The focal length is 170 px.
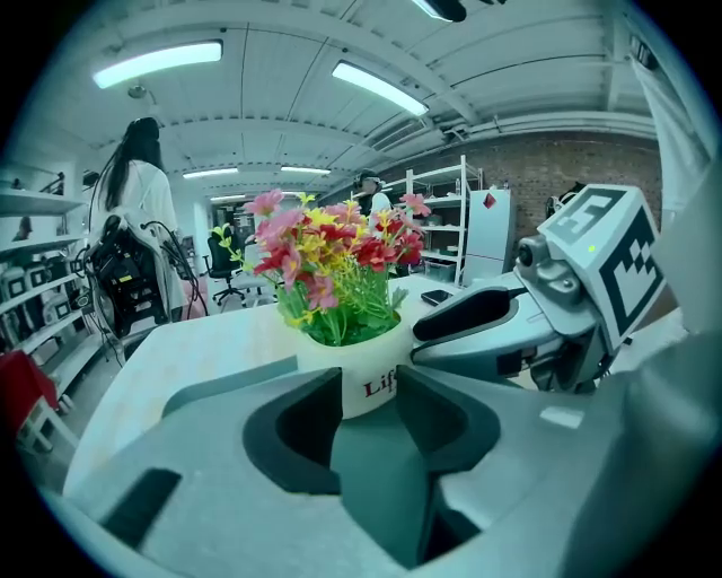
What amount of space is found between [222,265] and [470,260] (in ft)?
12.27

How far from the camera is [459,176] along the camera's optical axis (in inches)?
83.29

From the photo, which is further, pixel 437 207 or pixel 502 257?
pixel 437 207

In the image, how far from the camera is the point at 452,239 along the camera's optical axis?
2.77m

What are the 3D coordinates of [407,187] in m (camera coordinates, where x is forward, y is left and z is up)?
(2.616, -0.719, 1.670)

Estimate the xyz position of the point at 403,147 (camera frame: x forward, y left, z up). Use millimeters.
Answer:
(2638, -710, 2608)

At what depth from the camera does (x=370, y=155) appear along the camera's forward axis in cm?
344.8

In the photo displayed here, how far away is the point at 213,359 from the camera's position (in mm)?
194

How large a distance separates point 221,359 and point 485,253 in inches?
96.88

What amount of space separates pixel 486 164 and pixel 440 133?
2.831 feet

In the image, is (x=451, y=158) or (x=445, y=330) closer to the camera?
(x=445, y=330)

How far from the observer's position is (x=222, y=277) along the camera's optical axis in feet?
7.25

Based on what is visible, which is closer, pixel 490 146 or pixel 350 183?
pixel 490 146

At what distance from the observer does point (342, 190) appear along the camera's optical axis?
4.73m

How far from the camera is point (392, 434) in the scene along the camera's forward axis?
0.12m

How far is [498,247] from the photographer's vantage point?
1724 mm

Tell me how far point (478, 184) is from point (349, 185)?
11.644 ft
